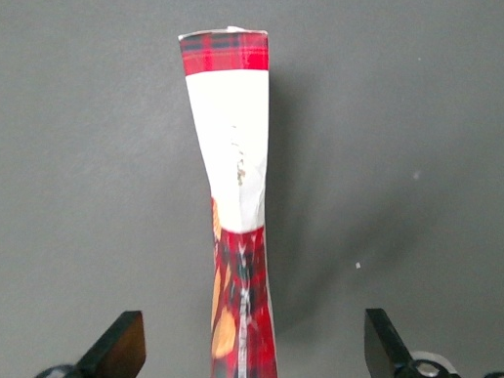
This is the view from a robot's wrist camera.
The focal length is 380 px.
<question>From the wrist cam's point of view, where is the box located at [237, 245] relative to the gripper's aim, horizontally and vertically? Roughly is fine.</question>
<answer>1 cm left, then 2 cm up.</answer>
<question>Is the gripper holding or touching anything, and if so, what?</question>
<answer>No, the gripper's fingers are open and not visibly touching anything.</answer>
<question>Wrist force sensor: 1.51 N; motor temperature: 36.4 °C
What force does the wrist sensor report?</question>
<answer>The wrist force sensor reports 1.51 N.</answer>
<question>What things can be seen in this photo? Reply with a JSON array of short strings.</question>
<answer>["red tartan package with a white panel", "two dark gripper fingers", "grey surface"]</answer>
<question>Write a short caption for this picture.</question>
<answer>Red tartan package on a grey surface</answer>
